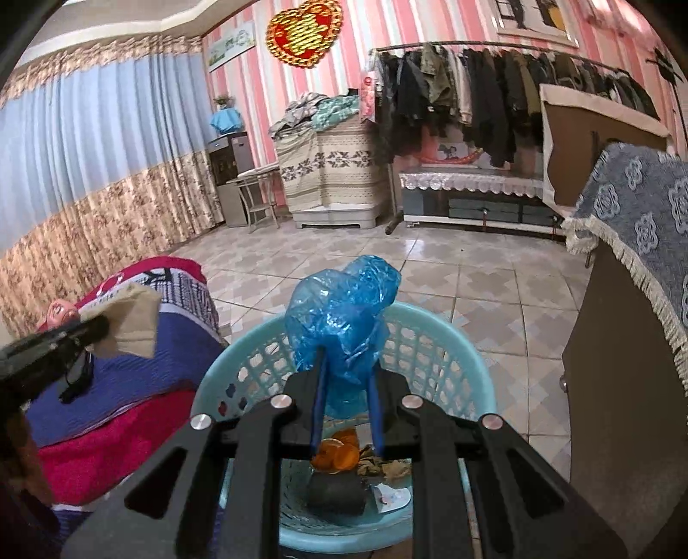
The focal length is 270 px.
**Give a pixel on the basket, and its distance along the optical axis in inches. Answer in JSON.**
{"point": [434, 340], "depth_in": 9.6}

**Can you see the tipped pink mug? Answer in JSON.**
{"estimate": false}

**So is the surface at (458, 131) further from the camera than 30 in, would you say? Answer in JSON.**
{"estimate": true}

**Find a crumpled blue plastic bag. Give the pixel, then the depth in inches. Answer in JSON.**
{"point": [340, 314], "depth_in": 4.4}

